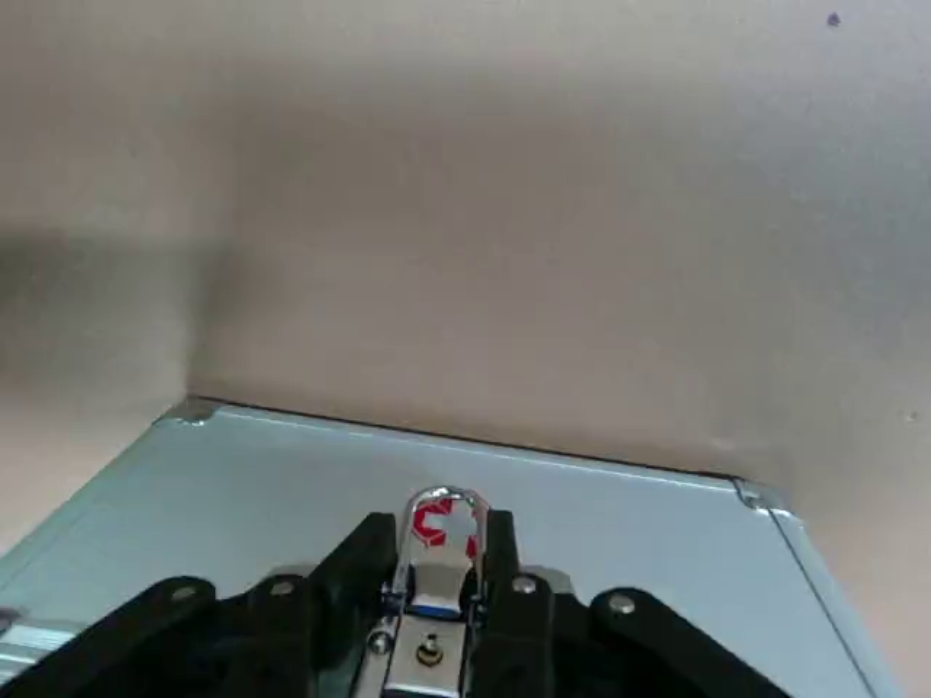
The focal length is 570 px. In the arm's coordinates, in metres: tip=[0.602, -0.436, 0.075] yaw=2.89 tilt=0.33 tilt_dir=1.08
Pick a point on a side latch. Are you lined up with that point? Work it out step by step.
Side latch: pixel (440, 525)
Where the gripper would land: (438, 539)
Gap right in the image ~ -0.001 m
Gap up in the image ~ -0.005 m (as if seen from straight overhead; perspective puts the point's pixel above the landing spot)
Image right, in the arm's axes = (cos(yaw), sin(yaw)) = (cos(2.89), sin(2.89)) = (-0.969, 0.249)
Image up, in the arm's axes = (-sin(yaw), cos(yaw)) = (-0.249, -0.969)
Move = gap right * image right + gap up * image up = -0.001 * (-0.969, 0.249) + (-0.005) * (-0.249, -0.969) = (0.002, 0.005) m
New position = tip + move = (0.602, -0.436) + (0.002, 0.005) = (0.604, -0.431) m
Distance to move = sqrt(0.002**2 + 0.005**2) = 0.005 m
Lined up (within 0.02 m)? 0.005 < 0.02, so yes
